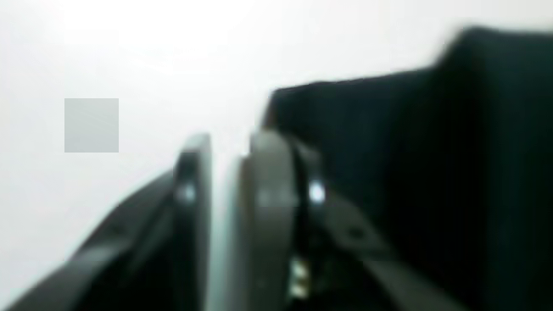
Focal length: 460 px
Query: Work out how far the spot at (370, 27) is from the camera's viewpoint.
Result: 5.1 inches
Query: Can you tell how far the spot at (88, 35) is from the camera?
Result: 4.4 inches
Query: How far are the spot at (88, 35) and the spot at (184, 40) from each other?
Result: 0.9 inches
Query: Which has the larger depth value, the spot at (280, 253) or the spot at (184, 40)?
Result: The spot at (184, 40)
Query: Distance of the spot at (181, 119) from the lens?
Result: 4.6 inches
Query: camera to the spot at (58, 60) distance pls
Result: 4.3 inches
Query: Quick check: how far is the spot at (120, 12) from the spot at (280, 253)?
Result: 2.8 inches
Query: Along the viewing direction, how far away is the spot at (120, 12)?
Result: 4.4 inches
